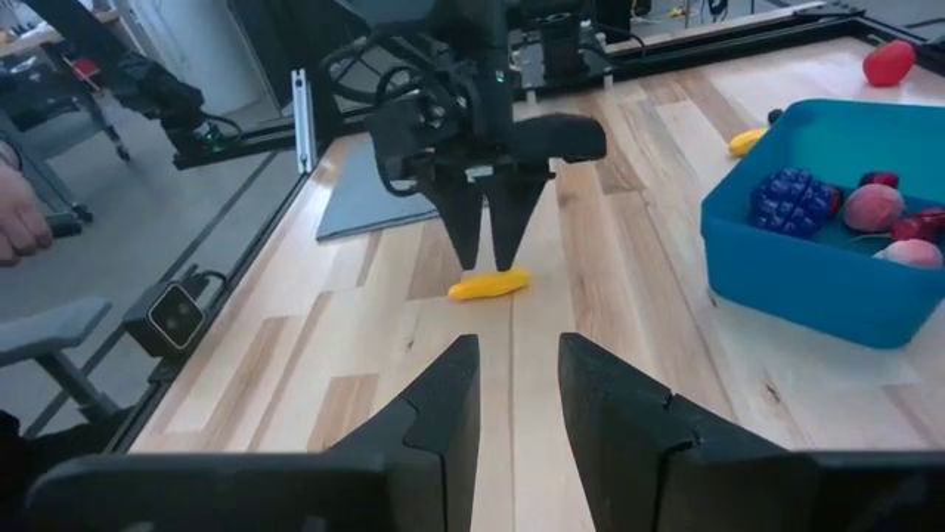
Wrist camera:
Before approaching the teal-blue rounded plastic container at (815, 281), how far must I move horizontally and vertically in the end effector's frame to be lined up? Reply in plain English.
Aligning the claw with the teal-blue rounded plastic container at (815, 281) in the tool frame takes 0.181m to the right and 0.045m down.
